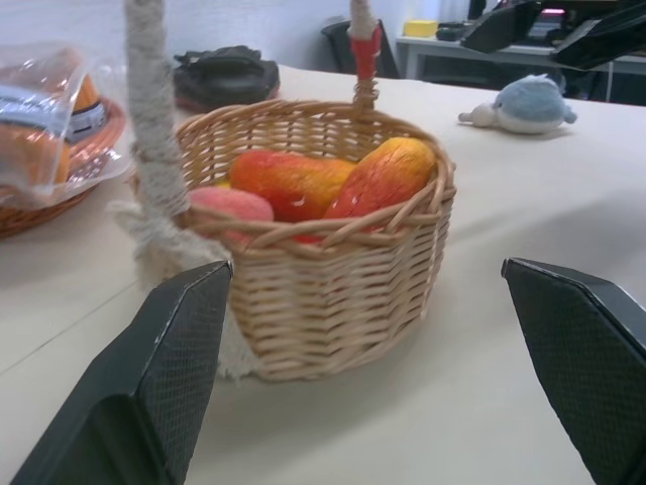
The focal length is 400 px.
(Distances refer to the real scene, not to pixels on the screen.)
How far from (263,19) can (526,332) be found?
903mm

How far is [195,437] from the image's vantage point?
0.07 meters

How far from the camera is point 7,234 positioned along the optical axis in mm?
331

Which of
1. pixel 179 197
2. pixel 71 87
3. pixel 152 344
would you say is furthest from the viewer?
pixel 71 87

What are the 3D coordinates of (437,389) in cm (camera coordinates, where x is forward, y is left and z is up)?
(21.8, -6.3, -8.0)

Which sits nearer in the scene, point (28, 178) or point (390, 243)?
point (390, 243)

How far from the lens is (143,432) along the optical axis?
5.7cm

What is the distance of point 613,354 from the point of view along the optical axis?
64 millimetres

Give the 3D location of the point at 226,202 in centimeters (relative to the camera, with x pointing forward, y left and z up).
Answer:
(21.8, 5.3, 2.3)

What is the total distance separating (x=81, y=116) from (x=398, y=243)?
31.5 centimetres

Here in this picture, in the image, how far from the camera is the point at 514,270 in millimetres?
97

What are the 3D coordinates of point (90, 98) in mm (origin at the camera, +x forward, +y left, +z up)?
(351, 208, 130)

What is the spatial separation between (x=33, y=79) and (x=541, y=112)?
0.58 m

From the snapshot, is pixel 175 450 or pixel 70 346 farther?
pixel 70 346

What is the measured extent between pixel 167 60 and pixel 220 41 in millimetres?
730

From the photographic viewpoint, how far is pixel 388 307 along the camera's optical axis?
0.20 meters

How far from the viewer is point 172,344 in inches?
2.58

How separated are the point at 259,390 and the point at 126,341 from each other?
164 mm

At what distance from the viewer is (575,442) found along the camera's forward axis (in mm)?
74

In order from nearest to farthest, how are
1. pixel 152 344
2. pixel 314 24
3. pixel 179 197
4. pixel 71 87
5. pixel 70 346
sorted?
pixel 152 344 → pixel 179 197 → pixel 70 346 → pixel 71 87 → pixel 314 24

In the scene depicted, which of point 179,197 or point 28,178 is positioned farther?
point 28,178

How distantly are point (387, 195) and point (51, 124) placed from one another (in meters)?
0.27

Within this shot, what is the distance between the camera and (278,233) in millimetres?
160
